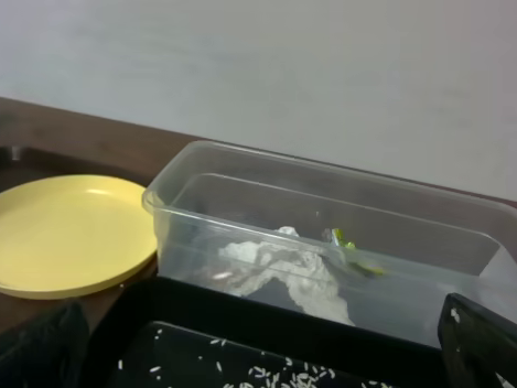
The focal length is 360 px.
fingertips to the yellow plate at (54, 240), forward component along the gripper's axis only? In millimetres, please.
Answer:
About 223 millimetres
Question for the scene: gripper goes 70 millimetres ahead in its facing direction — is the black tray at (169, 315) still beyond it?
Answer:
Yes
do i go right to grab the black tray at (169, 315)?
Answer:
No
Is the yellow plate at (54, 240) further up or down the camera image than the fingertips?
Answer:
Up
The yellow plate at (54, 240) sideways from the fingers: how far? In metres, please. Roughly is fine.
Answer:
Left by 0.20 metres
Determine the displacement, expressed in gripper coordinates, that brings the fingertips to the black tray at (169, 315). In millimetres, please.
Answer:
Left by 69 millimetres, then down by 130 millimetres, then forward by 144 millimetres
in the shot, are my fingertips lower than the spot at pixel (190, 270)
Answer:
Yes
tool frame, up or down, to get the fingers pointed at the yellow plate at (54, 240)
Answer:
Down
